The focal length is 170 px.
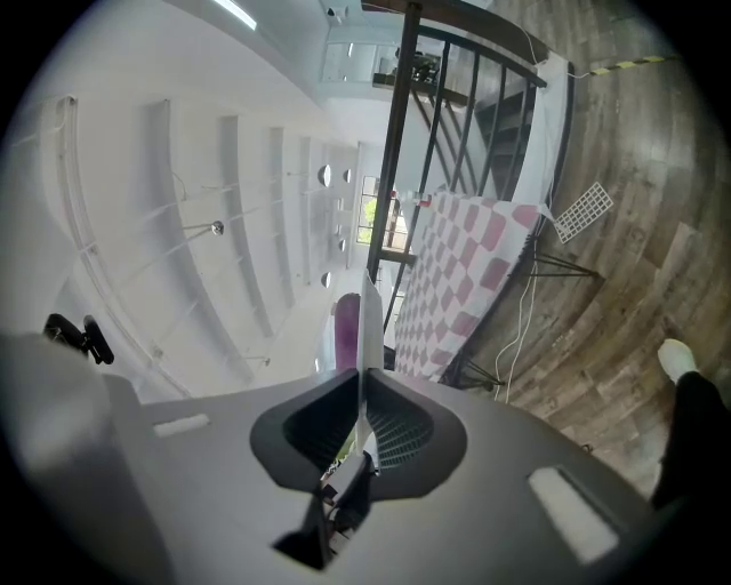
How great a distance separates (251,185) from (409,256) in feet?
12.89

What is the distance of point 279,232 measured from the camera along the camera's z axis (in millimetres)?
4468

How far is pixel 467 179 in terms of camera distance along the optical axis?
2.00m

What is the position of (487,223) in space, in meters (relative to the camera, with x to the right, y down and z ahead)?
(0.330, -0.176, 0.399)

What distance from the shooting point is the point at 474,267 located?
17.71 inches

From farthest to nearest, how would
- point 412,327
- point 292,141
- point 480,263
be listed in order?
point 292,141 → point 412,327 → point 480,263

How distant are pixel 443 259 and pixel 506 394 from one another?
1.13m

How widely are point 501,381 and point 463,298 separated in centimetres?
108.3

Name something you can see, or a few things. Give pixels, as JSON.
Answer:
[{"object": "eggplant", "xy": [344, 333]}, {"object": "plate", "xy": [369, 320]}]

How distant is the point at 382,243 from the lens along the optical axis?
3.669 ft

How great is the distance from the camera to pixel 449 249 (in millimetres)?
627

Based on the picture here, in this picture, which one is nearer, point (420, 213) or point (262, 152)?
point (420, 213)

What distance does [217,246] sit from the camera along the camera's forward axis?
2.64m

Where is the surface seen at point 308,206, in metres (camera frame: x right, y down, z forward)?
(-1.862, -2.683, 5.237)

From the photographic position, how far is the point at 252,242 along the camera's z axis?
11.796 ft

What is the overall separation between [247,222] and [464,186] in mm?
4184

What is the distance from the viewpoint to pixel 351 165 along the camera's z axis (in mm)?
5498

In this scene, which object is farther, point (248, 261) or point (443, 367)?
point (248, 261)
